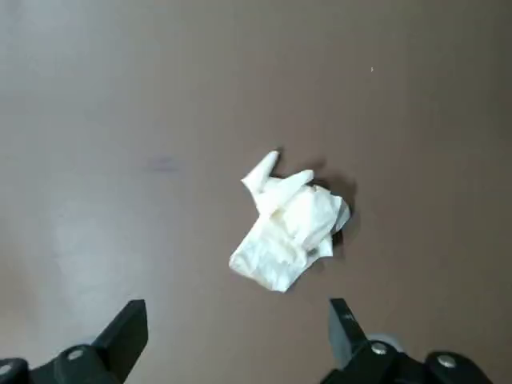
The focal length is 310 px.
Query: Give the straight-line distance between the gloves at (290, 220) and the tool tip. A rough figure will do.
Result: Roughly 221 millimetres.
